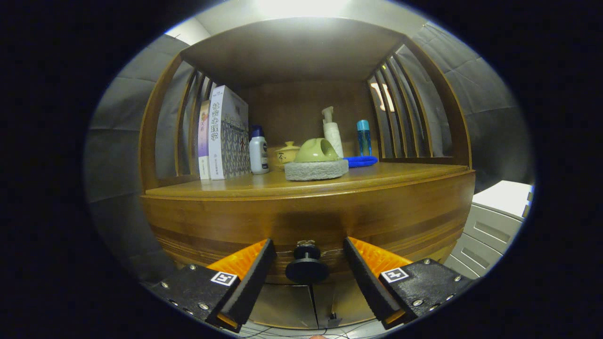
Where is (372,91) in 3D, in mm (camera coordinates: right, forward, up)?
(234, 425, 336)

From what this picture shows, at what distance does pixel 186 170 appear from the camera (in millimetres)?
293

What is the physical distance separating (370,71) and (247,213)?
0.59 metres

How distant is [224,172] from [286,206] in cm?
23.5

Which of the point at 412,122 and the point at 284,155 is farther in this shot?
the point at 284,155

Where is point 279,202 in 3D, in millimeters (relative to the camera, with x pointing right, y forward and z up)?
(-25, 142, -29)

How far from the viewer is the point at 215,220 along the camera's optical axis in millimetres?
145

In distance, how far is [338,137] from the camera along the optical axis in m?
0.44

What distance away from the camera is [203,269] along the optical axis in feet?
0.22

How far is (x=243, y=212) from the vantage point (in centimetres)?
14.4

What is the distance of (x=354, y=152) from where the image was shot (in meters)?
0.52

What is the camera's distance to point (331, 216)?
14.5 cm

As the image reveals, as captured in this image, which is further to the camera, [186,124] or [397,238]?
[186,124]

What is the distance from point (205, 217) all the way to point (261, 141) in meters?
0.30

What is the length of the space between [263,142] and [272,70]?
291mm

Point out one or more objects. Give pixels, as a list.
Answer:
- black round drawer knob (306,268)
- countertop (386,176)

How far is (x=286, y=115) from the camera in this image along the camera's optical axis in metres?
0.51

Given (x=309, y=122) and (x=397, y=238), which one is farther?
(x=309, y=122)
